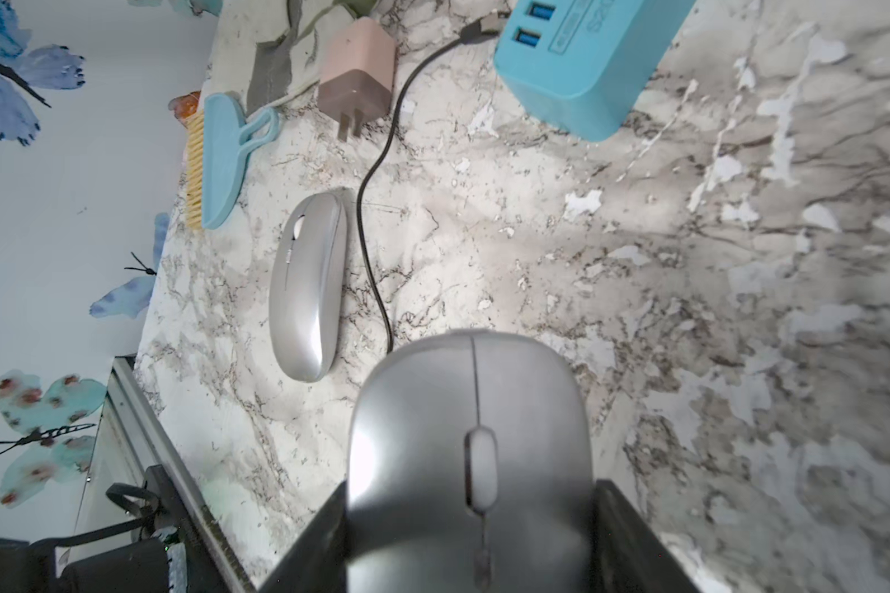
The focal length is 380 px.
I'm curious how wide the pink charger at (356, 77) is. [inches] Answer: 1.8 in.
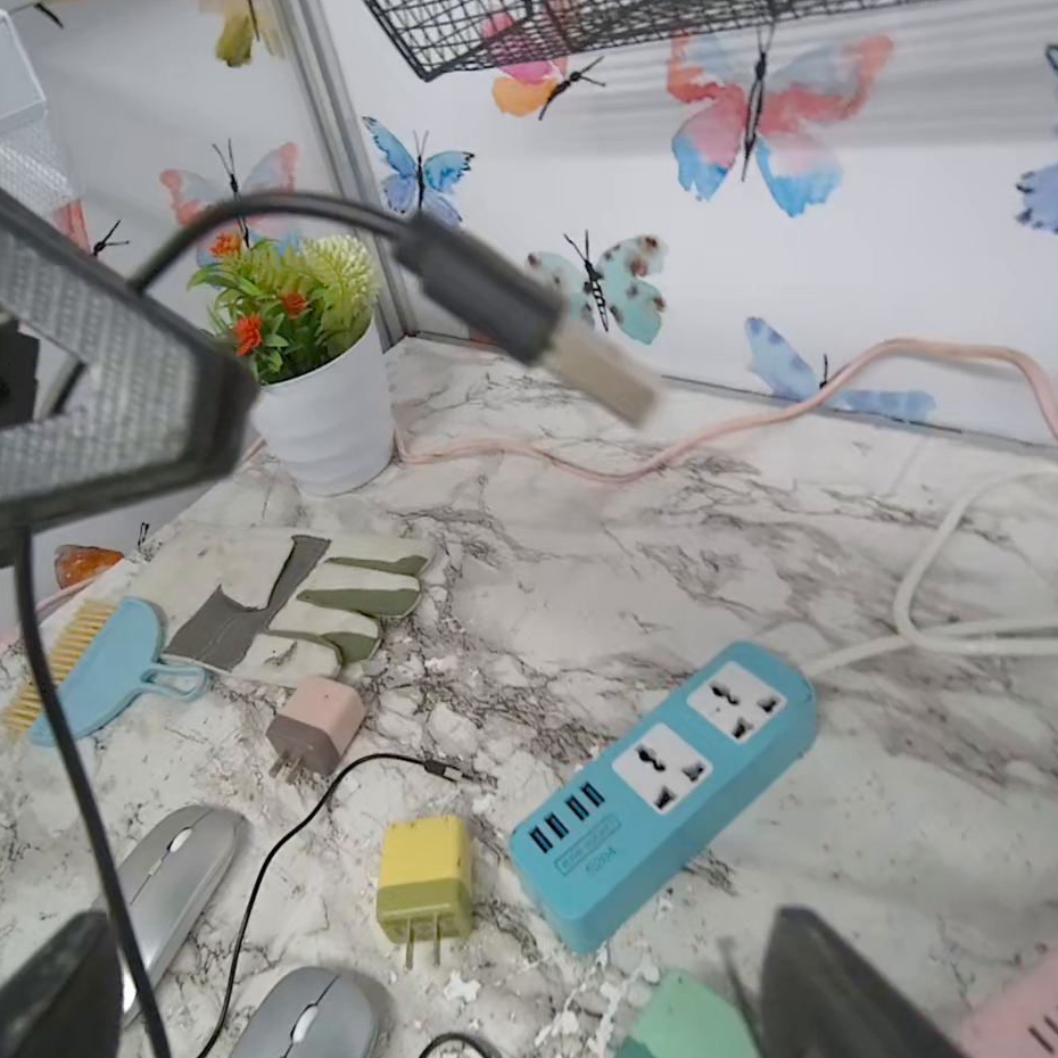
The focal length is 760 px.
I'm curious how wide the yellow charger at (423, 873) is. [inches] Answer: 1.8 in.
